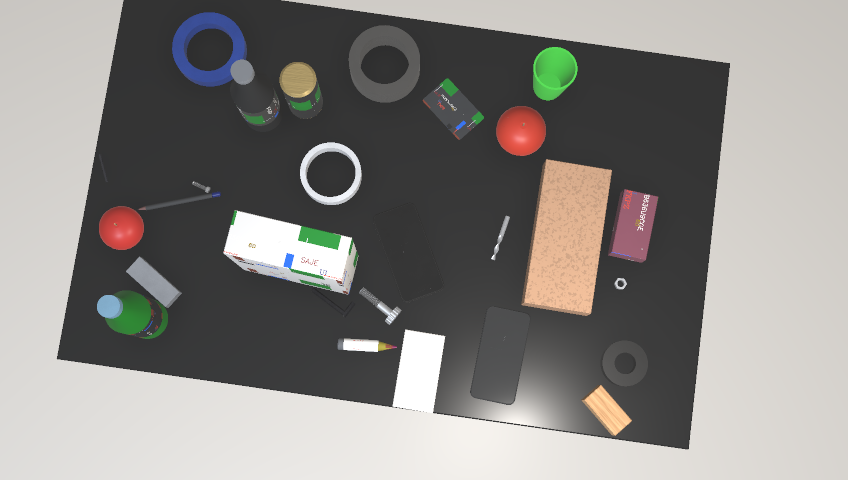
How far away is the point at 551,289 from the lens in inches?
66.90

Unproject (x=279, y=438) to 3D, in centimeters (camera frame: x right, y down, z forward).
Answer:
(-29.5, 40.5, 235.2)

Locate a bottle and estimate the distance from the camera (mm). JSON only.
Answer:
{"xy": [133, 314], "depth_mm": 1566}

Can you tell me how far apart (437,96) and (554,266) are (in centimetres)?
32.4

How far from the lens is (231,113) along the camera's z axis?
5.839ft

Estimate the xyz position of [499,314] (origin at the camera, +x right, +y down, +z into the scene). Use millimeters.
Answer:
(114, 112, 1733)

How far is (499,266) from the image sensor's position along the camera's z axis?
1.751 m

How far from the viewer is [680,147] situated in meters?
1.780

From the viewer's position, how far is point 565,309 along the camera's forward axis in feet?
5.572

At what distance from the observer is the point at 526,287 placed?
1.700 meters

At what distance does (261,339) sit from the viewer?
173.1cm

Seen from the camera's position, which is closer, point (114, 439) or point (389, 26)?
point (389, 26)

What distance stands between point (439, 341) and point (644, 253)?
333 millimetres

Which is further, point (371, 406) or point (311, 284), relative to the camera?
point (371, 406)

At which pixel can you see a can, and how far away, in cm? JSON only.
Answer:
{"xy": [301, 90], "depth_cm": 164.8}

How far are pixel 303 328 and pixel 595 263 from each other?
44.7 centimetres

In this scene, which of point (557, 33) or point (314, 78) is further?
point (557, 33)

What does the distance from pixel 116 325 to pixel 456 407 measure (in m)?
0.509

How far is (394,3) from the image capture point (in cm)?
248.4
